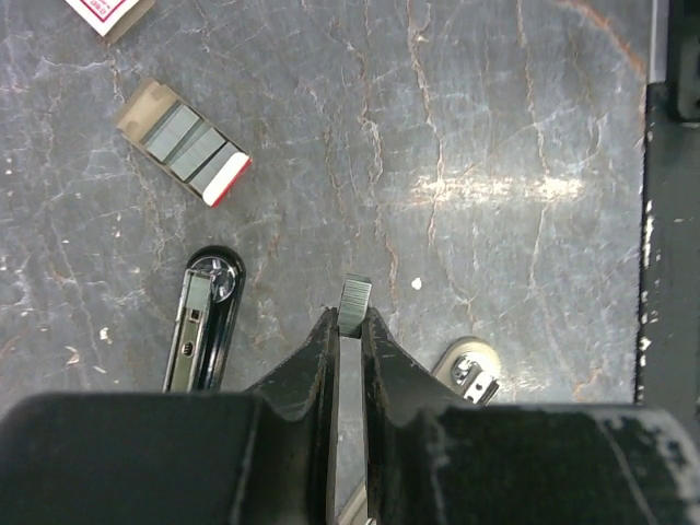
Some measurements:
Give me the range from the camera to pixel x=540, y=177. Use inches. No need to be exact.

11

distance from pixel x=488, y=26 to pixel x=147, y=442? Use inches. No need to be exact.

12

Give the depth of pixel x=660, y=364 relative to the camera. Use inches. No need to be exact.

11

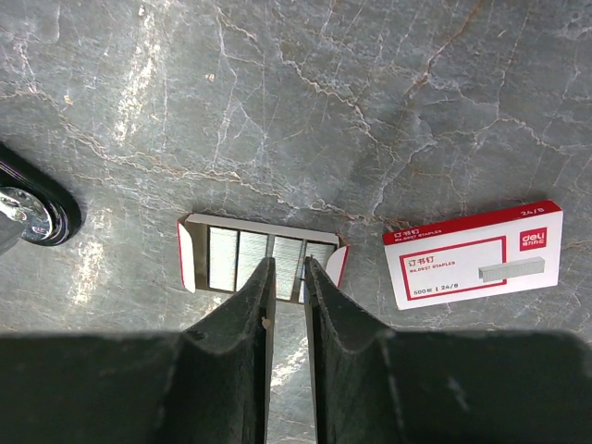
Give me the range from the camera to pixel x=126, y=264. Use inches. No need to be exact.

7

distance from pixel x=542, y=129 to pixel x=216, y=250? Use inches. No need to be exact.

6

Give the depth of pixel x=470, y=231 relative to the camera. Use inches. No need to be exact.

6

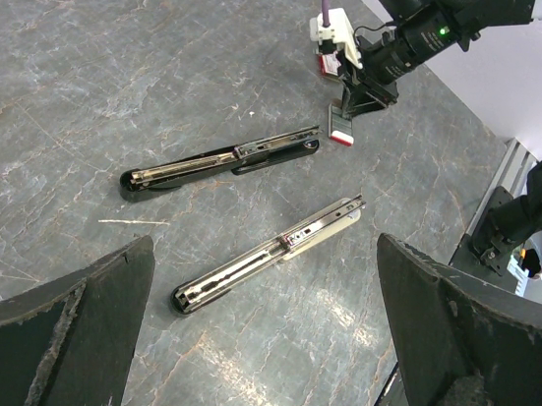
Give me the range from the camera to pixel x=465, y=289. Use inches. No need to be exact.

4

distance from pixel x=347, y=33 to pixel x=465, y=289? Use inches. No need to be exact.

18

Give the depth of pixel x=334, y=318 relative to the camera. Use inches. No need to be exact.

17

